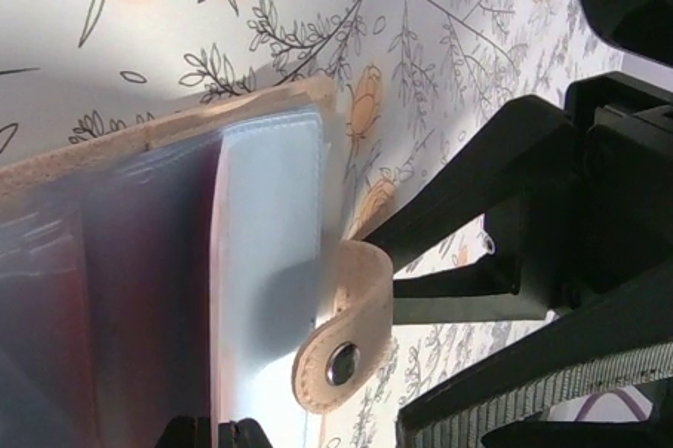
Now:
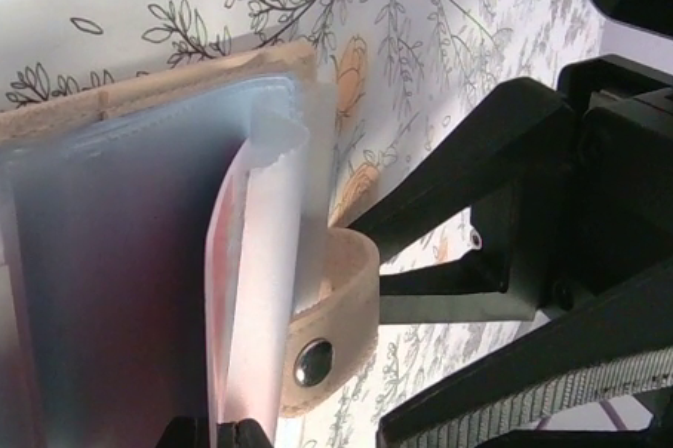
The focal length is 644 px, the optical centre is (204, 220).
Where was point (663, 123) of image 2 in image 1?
[658, 141]
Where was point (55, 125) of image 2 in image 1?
[108, 161]
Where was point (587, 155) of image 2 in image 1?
[589, 170]
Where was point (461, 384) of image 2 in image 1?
[470, 379]
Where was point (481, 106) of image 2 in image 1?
[491, 122]
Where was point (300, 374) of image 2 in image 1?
[330, 374]
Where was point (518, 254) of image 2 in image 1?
[528, 258]
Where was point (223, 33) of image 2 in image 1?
[248, 73]
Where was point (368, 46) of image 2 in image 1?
[382, 73]
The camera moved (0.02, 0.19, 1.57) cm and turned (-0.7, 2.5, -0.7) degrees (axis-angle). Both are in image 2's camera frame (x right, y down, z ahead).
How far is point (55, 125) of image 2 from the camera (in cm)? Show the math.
Same point in image 1: (108, 161)
Lens distortion: small
Without the rotation = (108, 161) rotated by (0.7, -2.5, 0.7) degrees = (80, 151)
Disparity in y = 151 - 125 = 26 px
Pixels from centre = 151 - 220 = -69 px
Depth = (focal length × move down - pixels from centre × move ahead) / disparity = (644 × 0.19 - (-69) × 1.57) / 26 = (122.36 - (-108.33)) / 26 = 230.69 / 26 = 8.9 cm
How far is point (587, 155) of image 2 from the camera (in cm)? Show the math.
Same point in image 1: (589, 170)
Lens distortion: small
Without the rotation = (589, 170) rotated by (0.7, -2.5, 0.7) degrees = (553, 168)
Disparity in x = 553 - 587 = -34 px
Pixels from centre = 553 - 204 = 349 px
Depth = (focal length × move right - pixels from centre × move ahead) / disparity = (644 × 0.02 - 349 × 1.57) / (-34) = (12.88 - 547.93) / (-34) = -535.05 / (-34) = 15.7 cm
